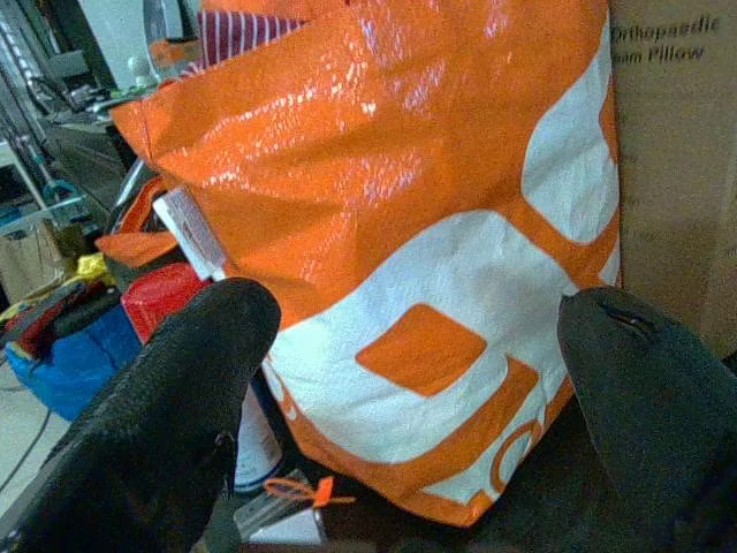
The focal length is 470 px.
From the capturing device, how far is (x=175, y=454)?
0.063 m

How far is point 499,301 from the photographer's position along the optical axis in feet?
0.896

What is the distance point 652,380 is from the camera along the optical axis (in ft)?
0.230

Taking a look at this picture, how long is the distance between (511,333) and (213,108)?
209mm

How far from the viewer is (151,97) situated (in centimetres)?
21.4

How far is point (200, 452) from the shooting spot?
0.224ft

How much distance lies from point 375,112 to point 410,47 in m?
0.035

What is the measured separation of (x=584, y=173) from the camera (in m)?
0.289

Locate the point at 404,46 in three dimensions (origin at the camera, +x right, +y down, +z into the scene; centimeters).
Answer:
(1.5, -10.9, 21.2)

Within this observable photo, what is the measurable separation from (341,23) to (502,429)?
25.3cm

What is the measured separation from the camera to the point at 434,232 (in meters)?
0.239

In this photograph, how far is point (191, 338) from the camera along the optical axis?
0.238 ft

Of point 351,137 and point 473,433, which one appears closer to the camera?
point 351,137

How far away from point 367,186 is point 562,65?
0.434ft

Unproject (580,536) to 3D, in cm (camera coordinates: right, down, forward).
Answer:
(14.0, 17.0, 30.7)

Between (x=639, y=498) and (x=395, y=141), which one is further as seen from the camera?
(x=395, y=141)

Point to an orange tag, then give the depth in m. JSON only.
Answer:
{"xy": [324, 491], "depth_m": 0.362}

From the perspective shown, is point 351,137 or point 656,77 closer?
point 351,137
